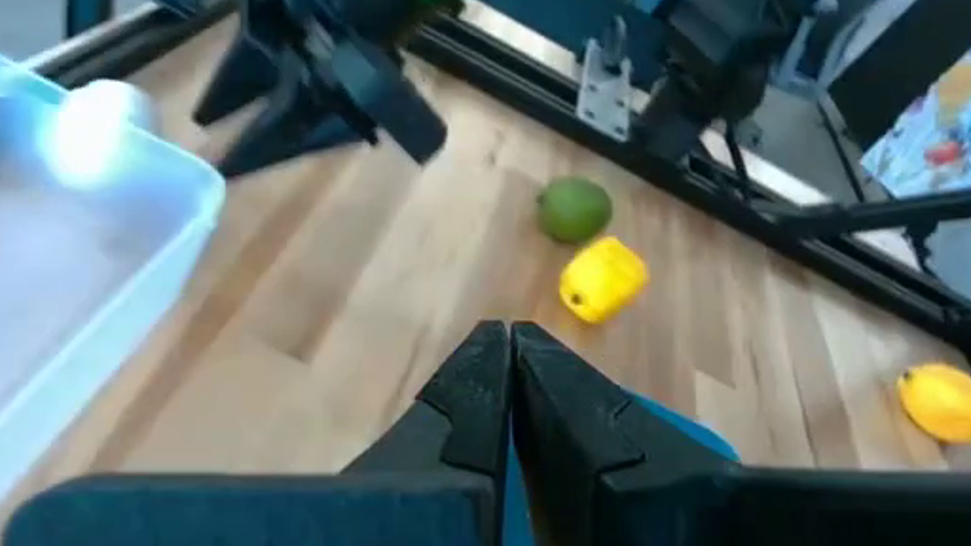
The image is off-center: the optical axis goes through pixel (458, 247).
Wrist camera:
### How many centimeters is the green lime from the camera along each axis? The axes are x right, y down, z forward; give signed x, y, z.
8.1, -3.1, 42.6

